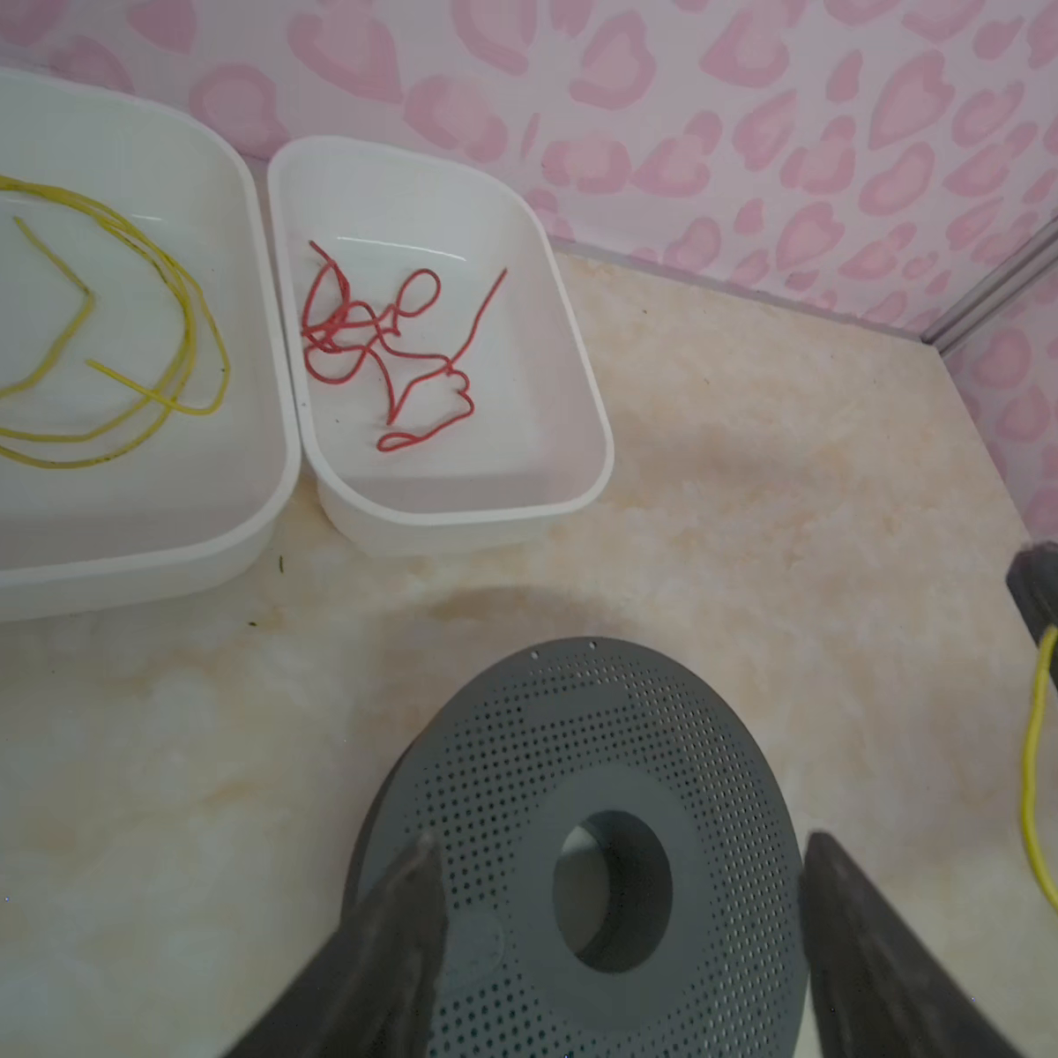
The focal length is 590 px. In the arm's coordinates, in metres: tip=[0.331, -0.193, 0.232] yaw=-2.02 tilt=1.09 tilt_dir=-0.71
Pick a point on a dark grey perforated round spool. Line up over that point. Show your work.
Dark grey perforated round spool: pixel (584, 729)
Where the gripper would land: (385, 909)
Gap right in the image: about 0.062 m
Gap up in the image: about 0.064 m
Image right, in the arm's axes = (cos(yaw), sin(yaw)) = (cos(-2.02), sin(-2.02)) = (-0.434, -0.901)
Image up, in the arm's axes = (-sin(yaw), cos(yaw)) = (0.901, -0.434)
Move = gap right * image right + gap up * image up = 0.062 * (-0.434, -0.901) + 0.064 * (0.901, -0.434) = (0.031, -0.084) m
Target = tip + move = (0.331, -0.193) + (0.031, -0.084) = (0.362, -0.277) m
Length of the move = sqrt(0.031^2 + (-0.084)^2) = 0.090 m
Already lined up (within 0.02 m)? 0.090 >= 0.02, so no
